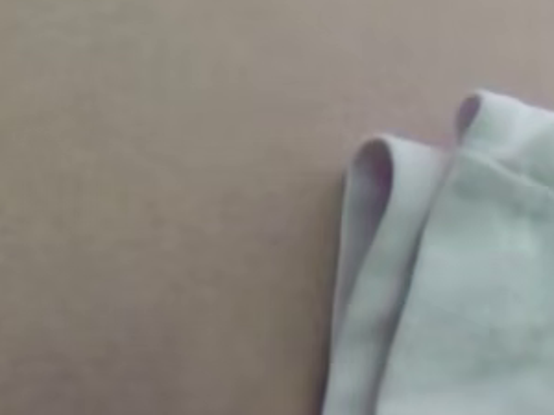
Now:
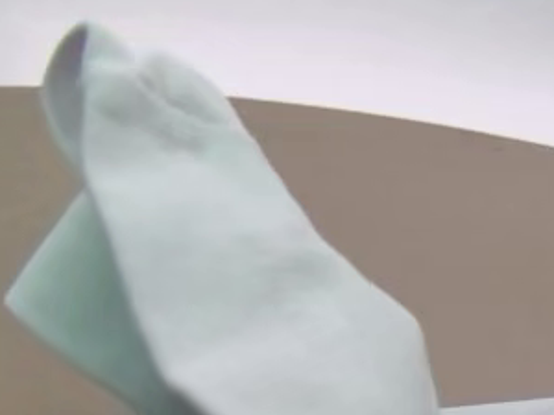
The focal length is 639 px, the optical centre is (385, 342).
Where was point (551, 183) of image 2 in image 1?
out of view
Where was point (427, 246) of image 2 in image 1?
out of view
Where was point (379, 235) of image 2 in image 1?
out of view
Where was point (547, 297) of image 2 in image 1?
out of view
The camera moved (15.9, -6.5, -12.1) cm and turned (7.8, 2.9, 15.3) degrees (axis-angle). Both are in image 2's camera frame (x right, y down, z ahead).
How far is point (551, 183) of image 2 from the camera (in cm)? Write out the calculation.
Match in image 1: out of view, so can't triangulate
Depth by eye ≈ 52.0 cm
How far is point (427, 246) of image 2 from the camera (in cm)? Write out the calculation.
Match in image 1: out of view, so can't triangulate
Depth by eye ≈ 43.2 cm
